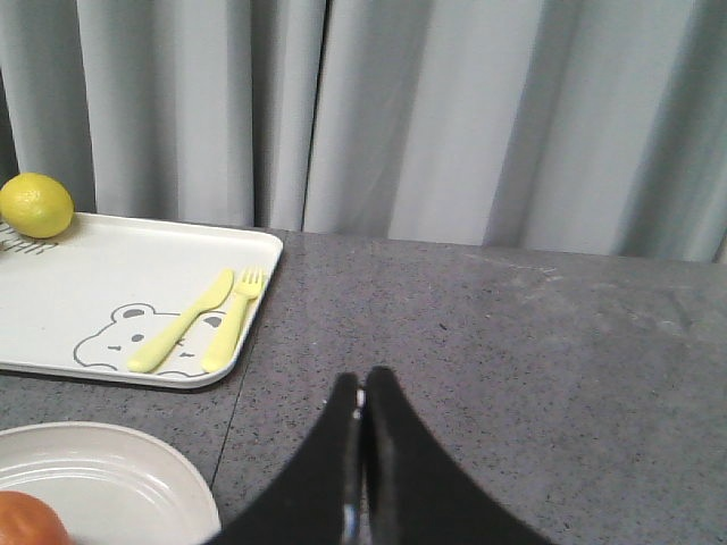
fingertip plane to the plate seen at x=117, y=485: 0.164 m
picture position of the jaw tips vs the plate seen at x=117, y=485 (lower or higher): higher
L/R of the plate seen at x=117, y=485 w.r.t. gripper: left
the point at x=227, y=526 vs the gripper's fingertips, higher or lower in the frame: lower
